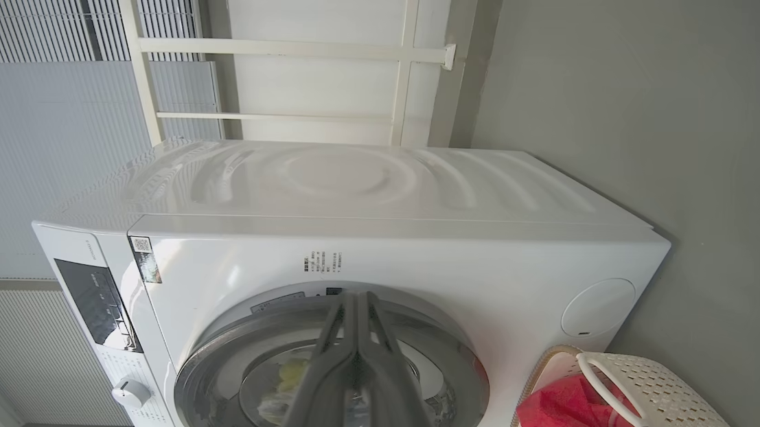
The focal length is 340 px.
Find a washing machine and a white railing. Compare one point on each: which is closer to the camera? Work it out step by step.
Washing machine: pixel (207, 249), depth: about 37.2 cm
White railing: pixel (403, 53), depth: about 96.1 cm
Depths: 37.2 < 96.1
Closer to the camera: washing machine
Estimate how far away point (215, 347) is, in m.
0.388
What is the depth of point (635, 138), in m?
0.474
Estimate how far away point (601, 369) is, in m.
0.369
